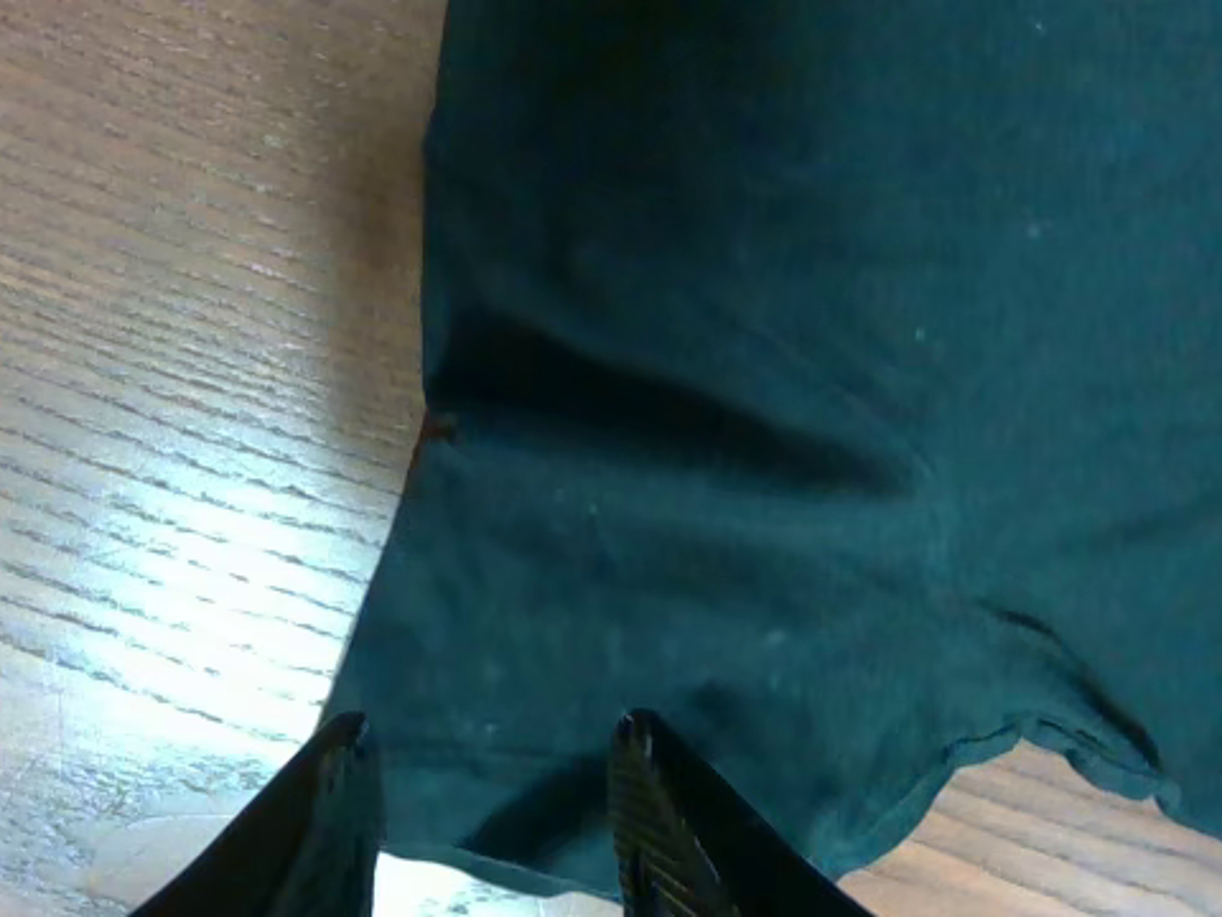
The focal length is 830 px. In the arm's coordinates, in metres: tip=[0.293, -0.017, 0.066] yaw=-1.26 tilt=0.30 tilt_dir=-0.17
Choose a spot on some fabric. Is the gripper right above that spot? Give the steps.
Fabric: pixel (856, 500)
Going straight down, the gripper lands at: (440, 552)
Gap right in the image ≈ 0.090 m
Gap up in the image ≈ 0.009 m
Image right, in the arm's axes = (cos(yaw), sin(yaw)) = (cos(-1.26), sin(-1.26)) = (0.306, -0.952)
Image up, in the arm's axes = (-sin(yaw), cos(yaw)) = (0.952, 0.306)
Move = gap right * image right + gap up * image up = 0.090 * (0.306, -0.952) + 0.009 * (0.952, 0.306) = (0.036, -0.083) m
New position = tip + move = (0.293, -0.017) + (0.036, -0.083) = (0.329, -0.100) m
Distance to move = sqrt(0.036^2 + (-0.083)^2) = 0.090 m
Lined up (within 0.02 m)? 0.090 >= 0.02, so no
